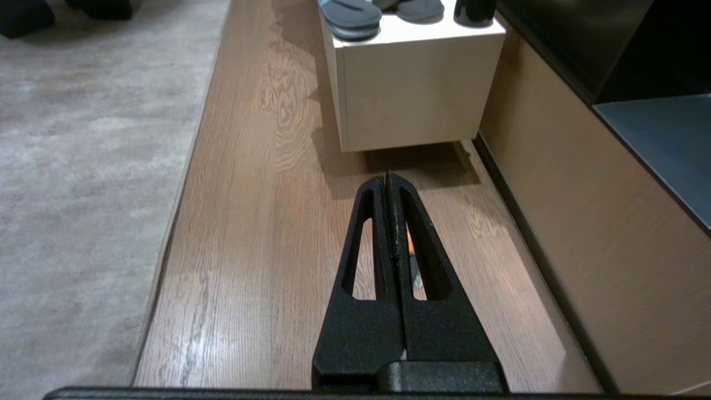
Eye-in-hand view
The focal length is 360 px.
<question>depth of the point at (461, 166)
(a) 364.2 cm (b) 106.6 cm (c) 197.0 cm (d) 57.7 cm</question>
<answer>b</answer>
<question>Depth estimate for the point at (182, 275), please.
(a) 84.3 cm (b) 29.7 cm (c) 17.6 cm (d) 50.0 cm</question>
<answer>a</answer>
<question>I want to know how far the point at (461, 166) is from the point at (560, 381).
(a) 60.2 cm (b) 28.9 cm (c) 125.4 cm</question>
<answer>a</answer>
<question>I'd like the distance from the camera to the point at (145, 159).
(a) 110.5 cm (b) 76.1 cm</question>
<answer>a</answer>
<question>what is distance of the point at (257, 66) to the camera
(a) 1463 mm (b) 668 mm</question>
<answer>a</answer>
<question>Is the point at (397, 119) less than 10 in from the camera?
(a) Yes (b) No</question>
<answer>b</answer>
